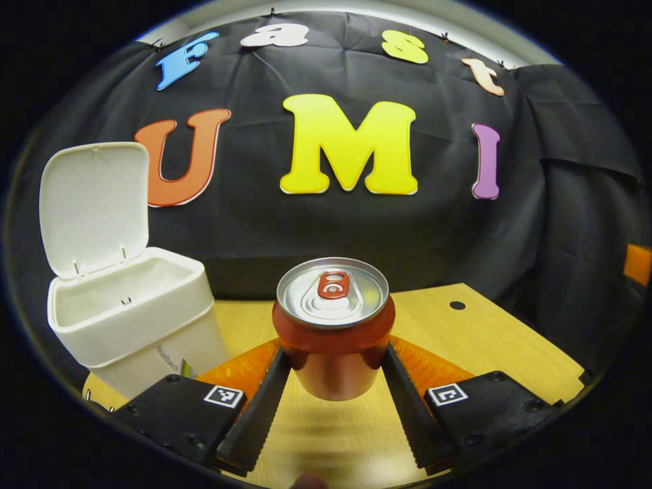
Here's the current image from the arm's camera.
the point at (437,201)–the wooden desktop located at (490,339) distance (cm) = 42.0
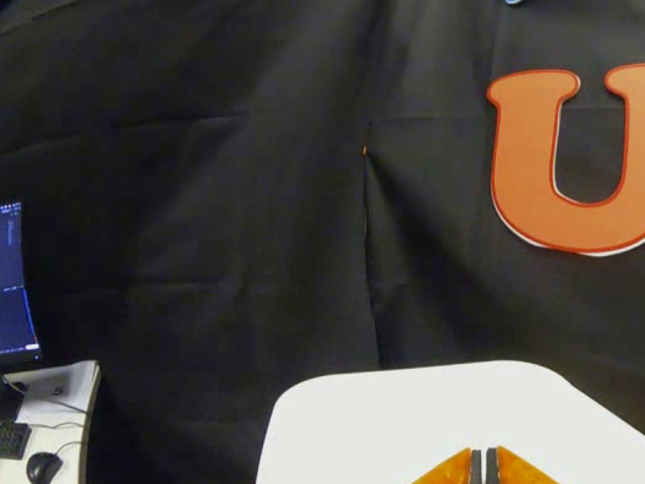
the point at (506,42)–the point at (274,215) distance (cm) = 54.5
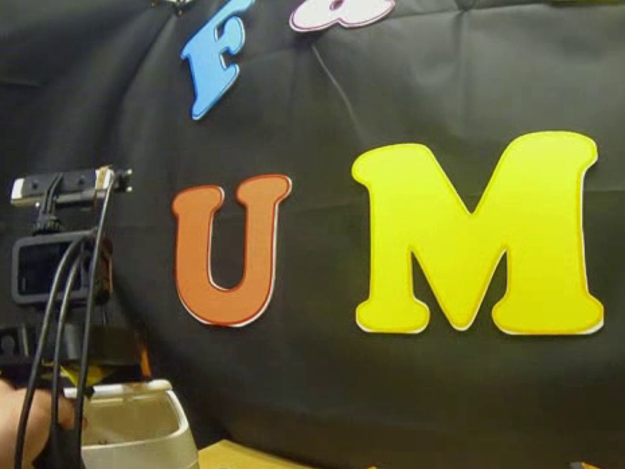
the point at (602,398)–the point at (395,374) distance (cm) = 31.5
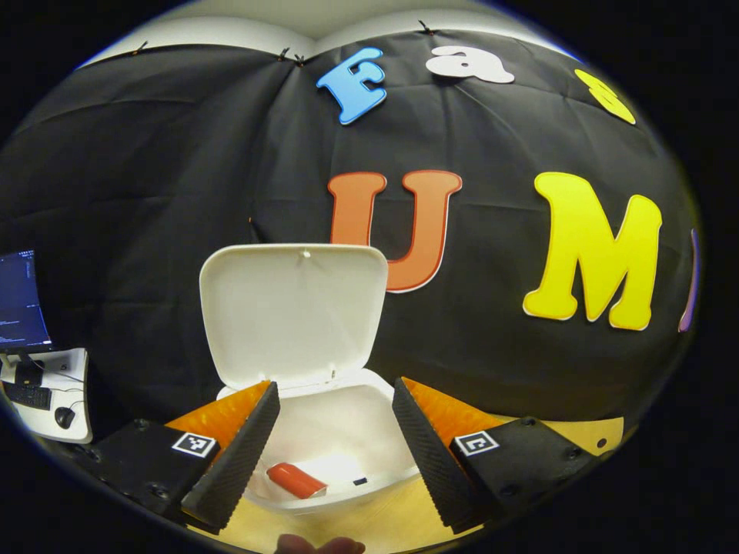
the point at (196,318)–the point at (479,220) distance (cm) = 77.0
